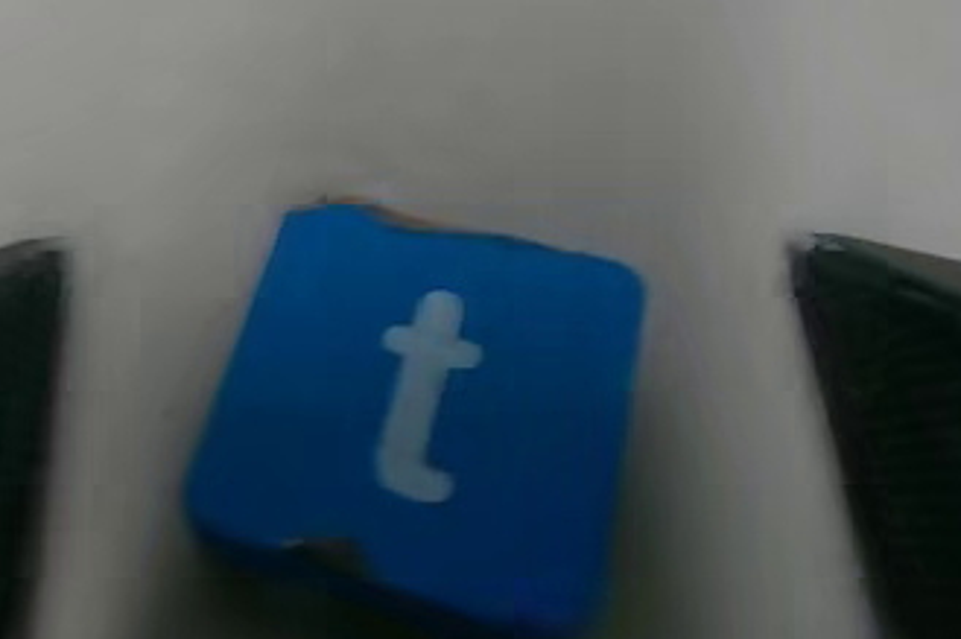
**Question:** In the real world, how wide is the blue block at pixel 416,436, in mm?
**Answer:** about 30 mm

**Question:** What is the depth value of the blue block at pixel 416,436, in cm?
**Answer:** about 9 cm

